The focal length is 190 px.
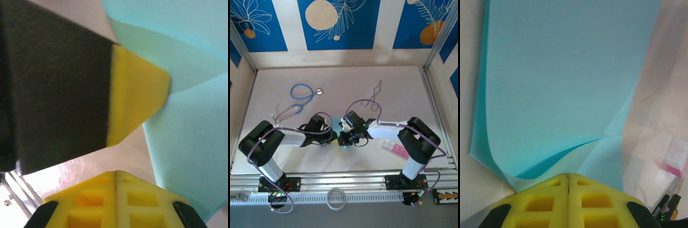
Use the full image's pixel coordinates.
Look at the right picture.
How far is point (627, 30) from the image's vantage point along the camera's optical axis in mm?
98

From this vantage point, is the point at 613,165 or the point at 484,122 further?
the point at 613,165

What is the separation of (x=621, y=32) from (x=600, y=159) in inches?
2.89

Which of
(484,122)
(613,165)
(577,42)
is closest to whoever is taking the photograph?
(484,122)

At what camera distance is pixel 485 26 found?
4.6 centimetres

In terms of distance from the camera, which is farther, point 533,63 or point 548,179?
point 548,179

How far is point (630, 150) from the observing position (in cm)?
15.7

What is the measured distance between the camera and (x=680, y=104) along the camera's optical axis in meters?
0.259

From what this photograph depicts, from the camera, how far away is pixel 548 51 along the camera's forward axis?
0.213ft

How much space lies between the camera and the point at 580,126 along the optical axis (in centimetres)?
9.2

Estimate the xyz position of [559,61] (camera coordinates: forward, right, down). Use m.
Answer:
(0.070, -0.005, -0.020)

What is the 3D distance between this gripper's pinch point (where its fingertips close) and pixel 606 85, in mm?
54

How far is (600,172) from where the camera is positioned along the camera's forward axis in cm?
12.2

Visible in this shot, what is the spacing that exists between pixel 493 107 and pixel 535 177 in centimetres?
3.8

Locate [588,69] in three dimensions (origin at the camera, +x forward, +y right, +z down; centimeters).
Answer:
(8.4, 0.6, -2.0)

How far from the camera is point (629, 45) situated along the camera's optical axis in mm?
104

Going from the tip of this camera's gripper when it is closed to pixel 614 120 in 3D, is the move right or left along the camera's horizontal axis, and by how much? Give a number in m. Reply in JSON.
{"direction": "right", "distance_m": 0.028}

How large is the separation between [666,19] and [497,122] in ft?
0.449

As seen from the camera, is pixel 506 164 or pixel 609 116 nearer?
pixel 506 164

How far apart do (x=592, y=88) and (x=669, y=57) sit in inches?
4.30

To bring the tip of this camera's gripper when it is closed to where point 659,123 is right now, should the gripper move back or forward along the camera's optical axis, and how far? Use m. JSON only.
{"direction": "forward", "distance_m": 0.112}

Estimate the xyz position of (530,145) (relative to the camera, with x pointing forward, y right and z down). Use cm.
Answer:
(7.1, -1.7, 1.2)

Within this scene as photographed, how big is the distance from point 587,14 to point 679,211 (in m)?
0.790

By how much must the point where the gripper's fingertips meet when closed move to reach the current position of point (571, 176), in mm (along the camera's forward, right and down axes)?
(-7, 1, -6)

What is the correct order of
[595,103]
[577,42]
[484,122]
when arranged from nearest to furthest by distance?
1. [484,122]
2. [577,42]
3. [595,103]

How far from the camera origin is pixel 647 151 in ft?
0.661
